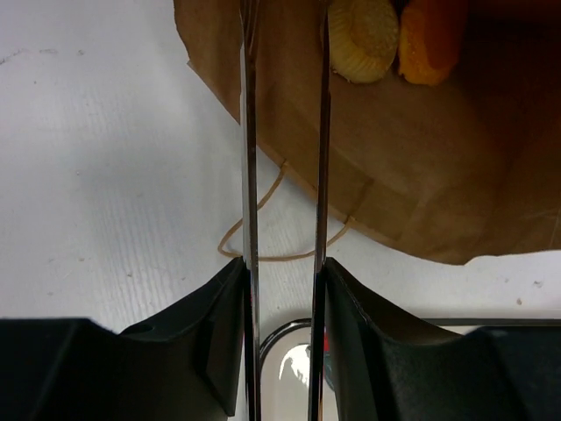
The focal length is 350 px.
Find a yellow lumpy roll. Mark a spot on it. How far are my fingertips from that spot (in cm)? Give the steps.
Where the fingertips would meet: pixel (284, 257), depth: about 14.9 cm
Yellow lumpy roll: pixel (362, 39), depth: about 26.7 cm
Forward = object depth - fingertip depth = 26.7 - 14.9 = 11.8 cm
Right of the fingertips: about 6.0 cm
Down from the fingertips: about -15.5 cm
Straight-line distance = sqrt(forward^2 + right^2 + down^2) = sqrt(11.8^2 + 6.0^2 + (-15.5)^2) = 20.4 cm
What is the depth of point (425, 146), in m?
0.291
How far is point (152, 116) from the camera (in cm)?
27.1
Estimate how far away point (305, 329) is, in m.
0.280
